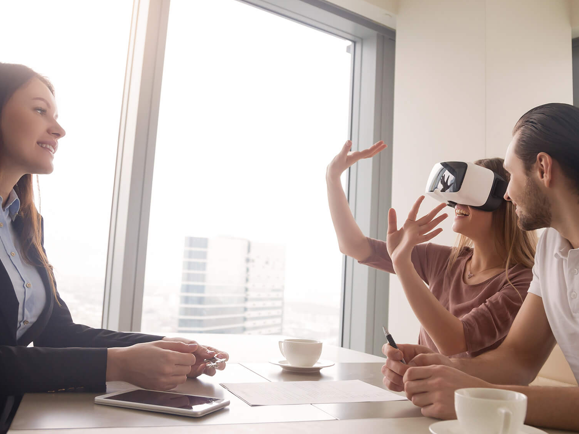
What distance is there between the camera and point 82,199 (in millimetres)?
2361

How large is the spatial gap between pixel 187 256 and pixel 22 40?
1.15 m

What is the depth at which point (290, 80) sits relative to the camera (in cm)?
307

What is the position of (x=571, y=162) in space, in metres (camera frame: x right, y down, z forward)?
(0.65, -0.13, 1.24)

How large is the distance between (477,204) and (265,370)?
85 centimetres

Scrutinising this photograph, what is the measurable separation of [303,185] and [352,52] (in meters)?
0.95

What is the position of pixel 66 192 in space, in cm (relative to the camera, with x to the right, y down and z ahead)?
(-93, -10, 230)

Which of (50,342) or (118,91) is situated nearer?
(50,342)

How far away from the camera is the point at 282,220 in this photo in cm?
298

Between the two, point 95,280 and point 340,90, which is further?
point 340,90

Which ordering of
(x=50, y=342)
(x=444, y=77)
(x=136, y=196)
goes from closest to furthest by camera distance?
(x=50, y=342), (x=136, y=196), (x=444, y=77)

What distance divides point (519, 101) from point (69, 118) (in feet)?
7.15

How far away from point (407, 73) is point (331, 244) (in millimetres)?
1072

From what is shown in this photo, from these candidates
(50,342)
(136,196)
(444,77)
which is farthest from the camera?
(444,77)

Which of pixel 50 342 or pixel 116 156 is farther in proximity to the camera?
pixel 116 156

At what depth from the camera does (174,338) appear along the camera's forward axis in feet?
4.61

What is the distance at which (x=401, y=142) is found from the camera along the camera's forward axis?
120 inches

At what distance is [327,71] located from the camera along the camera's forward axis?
3.28m

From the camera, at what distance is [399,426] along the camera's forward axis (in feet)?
2.83

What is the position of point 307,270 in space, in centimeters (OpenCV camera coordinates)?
(10, 30, 307)

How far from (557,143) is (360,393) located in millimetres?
737

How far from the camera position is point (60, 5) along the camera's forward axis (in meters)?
2.34

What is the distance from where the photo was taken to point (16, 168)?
139 cm
